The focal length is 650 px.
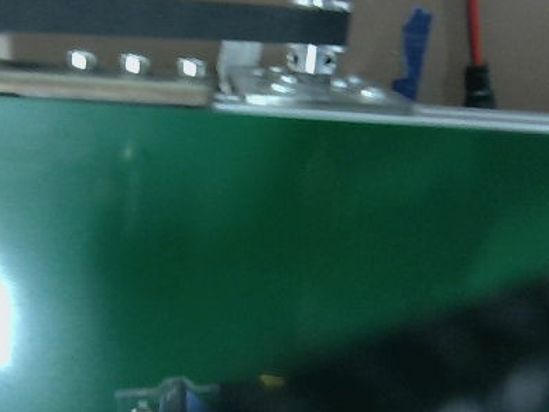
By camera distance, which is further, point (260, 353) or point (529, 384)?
point (260, 353)

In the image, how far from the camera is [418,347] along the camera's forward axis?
11.5cm

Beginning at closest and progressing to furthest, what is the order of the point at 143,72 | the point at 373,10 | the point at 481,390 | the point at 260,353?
the point at 481,390
the point at 143,72
the point at 260,353
the point at 373,10

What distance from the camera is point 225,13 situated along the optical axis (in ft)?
0.60

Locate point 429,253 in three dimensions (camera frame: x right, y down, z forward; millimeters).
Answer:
(43, 13, 188)

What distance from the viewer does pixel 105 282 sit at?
0.585 feet

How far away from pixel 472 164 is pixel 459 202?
0.01m

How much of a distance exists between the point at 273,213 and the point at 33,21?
0.260 feet

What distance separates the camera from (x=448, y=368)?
0.361ft

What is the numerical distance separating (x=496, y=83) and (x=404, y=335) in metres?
0.16

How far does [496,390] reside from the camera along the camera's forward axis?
110 millimetres

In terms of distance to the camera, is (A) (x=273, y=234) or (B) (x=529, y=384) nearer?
(B) (x=529, y=384)

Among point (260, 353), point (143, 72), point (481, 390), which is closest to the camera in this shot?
point (481, 390)

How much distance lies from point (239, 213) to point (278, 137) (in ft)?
0.08

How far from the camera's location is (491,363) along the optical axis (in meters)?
0.11

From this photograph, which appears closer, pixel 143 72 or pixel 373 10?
pixel 143 72

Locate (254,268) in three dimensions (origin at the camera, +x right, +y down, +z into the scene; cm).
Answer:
(-0.6, 1.8, 18.3)

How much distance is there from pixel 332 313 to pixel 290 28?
0.08 m

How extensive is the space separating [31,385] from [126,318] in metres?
0.04

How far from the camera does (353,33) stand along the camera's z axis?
238 millimetres

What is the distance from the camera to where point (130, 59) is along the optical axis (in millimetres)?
170

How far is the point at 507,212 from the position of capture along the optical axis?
0.19 metres

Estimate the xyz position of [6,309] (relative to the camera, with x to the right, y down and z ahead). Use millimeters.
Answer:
(-75, 29, 177)
